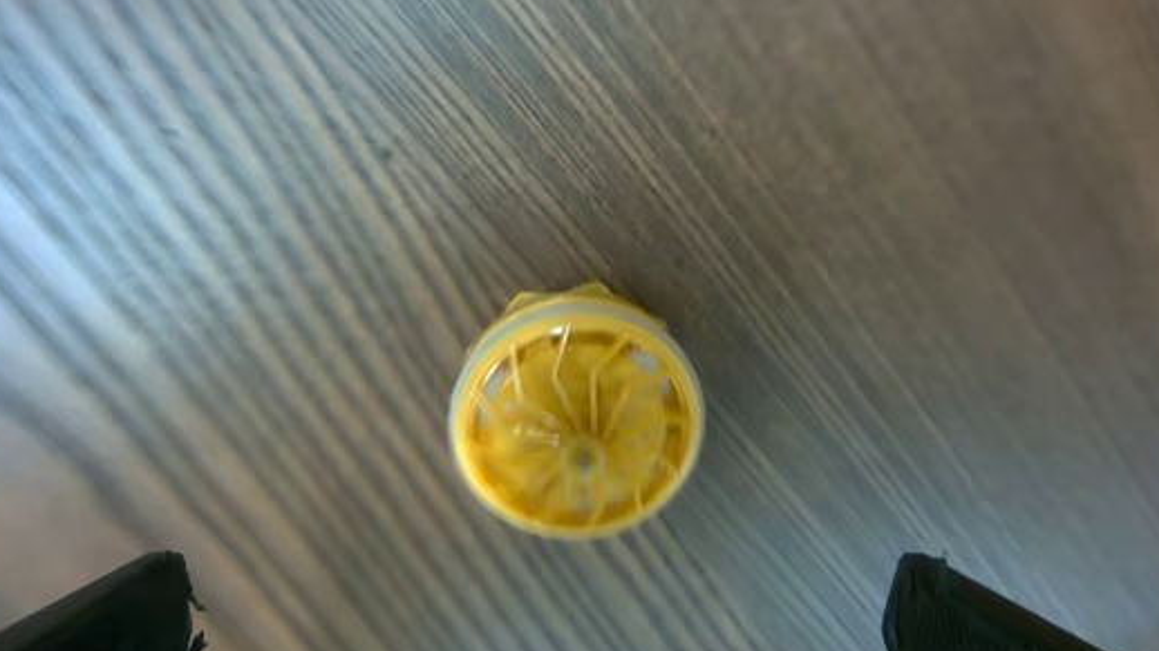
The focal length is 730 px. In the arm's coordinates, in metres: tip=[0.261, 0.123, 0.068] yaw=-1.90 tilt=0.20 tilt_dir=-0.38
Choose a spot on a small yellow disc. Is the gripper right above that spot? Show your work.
Small yellow disc: at (578, 410)
Going straight down, the gripper lands at: (536, 435)
Error right in the picture ≈ 0.008 m
Error up in the picture ≈ 0.006 m
Picture right, in the arm's axes = (cos(yaw), sin(yaw)) = (cos(-1.90), sin(-1.90)) = (-0.323, -0.946)
Picture up, in the arm's axes = (-sin(yaw), cos(yaw)) = (0.946, -0.323)
Move = error right · picture right + error up · picture up = 0.008 · (-0.323, -0.946) + 0.006 · (0.946, -0.323) = (0.003, -0.010) m
Goal = tip + move = (0.261, 0.123) + (0.003, -0.010) = (0.264, 0.113) m
Distance to move = √(0.003² + (-0.010)²) = 0.010 m
Lined up (within 0.02 m)? 0.010 < 0.02, so yes
